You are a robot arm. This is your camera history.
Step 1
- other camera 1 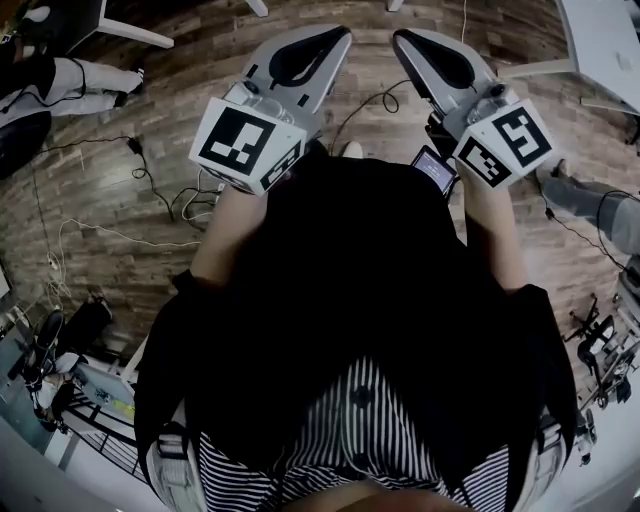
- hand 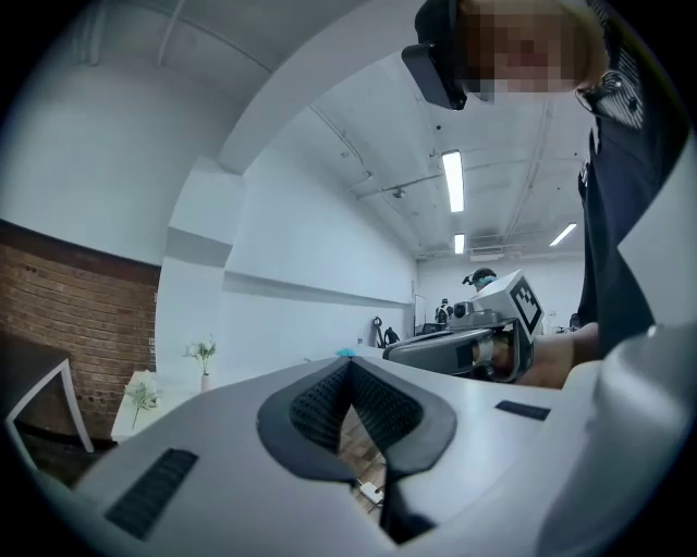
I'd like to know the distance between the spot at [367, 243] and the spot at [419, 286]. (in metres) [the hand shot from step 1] 3.03 m
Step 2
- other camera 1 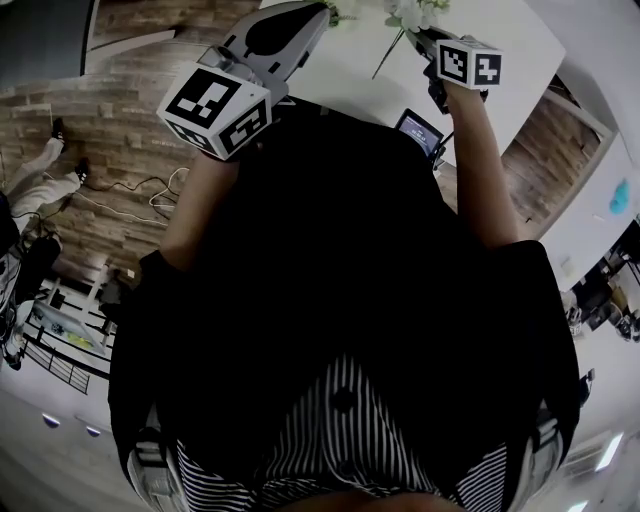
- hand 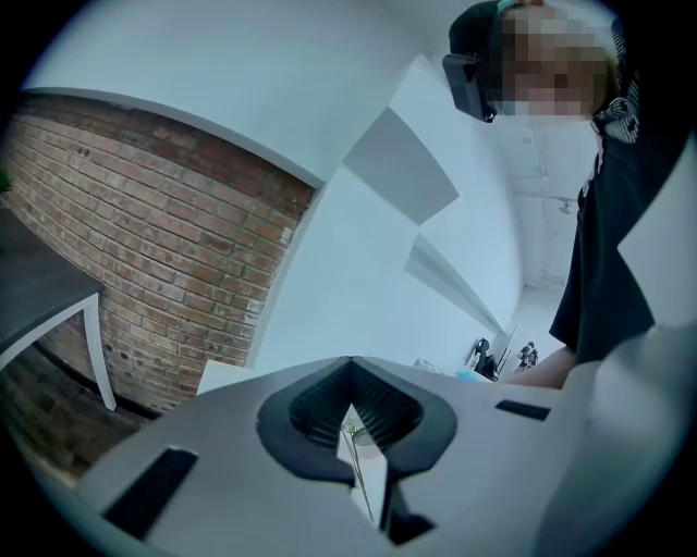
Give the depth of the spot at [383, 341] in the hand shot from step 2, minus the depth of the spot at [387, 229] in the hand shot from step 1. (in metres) -2.54 m
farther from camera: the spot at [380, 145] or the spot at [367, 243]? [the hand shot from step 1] the spot at [367, 243]
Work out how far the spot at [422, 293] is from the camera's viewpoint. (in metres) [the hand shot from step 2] 1.02 m
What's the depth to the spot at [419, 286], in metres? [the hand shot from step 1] 4.88 m
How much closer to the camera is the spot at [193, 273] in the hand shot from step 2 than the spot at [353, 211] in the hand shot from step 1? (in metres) 1.95 m
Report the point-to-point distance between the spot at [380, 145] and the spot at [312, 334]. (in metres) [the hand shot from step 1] 2.47 m
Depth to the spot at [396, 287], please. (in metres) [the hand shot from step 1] 3.66 m
